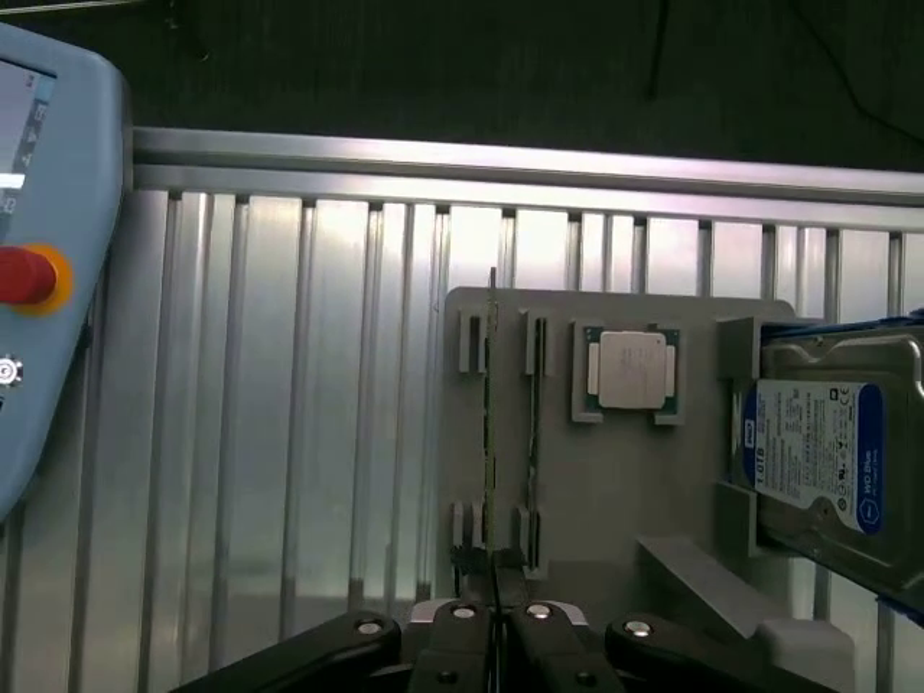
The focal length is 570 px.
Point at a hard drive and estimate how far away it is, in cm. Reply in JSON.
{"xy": [830, 456], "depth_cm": 24.2}
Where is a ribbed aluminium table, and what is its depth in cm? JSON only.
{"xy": [289, 432], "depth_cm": 33.3}
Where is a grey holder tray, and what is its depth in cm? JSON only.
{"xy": [680, 565], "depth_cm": 29.0}
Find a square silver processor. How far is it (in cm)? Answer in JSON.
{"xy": [628, 368], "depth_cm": 31.8}
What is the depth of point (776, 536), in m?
0.28
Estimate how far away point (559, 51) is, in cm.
121.1
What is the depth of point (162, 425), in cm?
33.1
